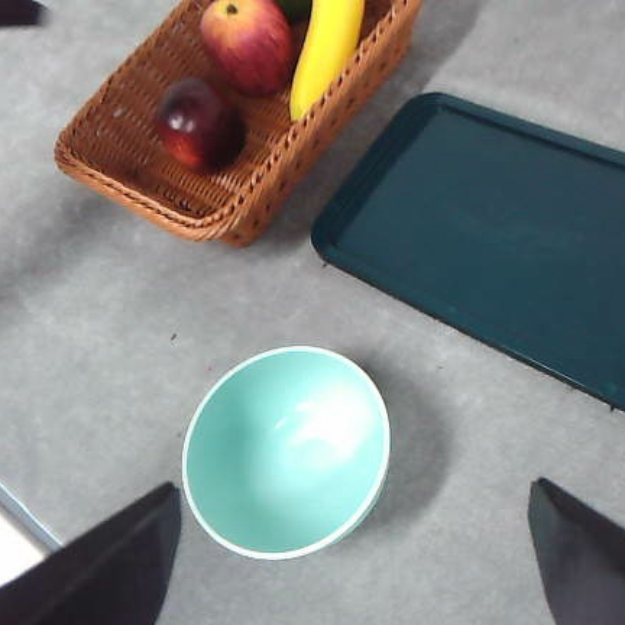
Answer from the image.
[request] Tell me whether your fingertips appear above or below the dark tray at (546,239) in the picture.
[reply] below
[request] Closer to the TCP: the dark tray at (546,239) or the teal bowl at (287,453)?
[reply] teal bowl
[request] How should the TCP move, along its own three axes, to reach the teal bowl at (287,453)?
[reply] left: 4.3 cm, down: 14.0 cm and forward: 25.3 cm
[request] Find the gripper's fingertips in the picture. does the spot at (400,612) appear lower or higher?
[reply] lower
